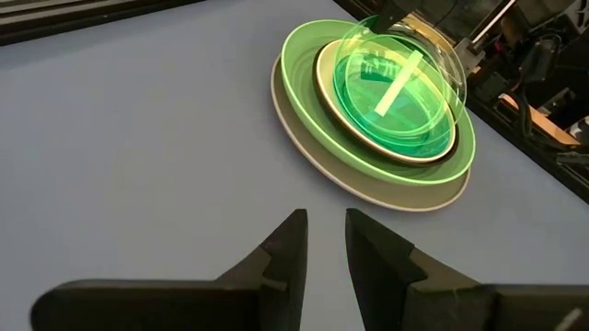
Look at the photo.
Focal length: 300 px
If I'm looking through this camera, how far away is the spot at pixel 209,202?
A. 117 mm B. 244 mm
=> B
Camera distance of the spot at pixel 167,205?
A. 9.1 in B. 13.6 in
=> A
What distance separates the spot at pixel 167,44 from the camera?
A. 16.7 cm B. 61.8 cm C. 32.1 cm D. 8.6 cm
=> C
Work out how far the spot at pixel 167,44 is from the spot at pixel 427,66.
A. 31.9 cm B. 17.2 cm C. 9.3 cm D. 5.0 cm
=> A
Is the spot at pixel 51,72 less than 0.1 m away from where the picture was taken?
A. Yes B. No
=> B
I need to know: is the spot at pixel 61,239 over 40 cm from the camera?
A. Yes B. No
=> B
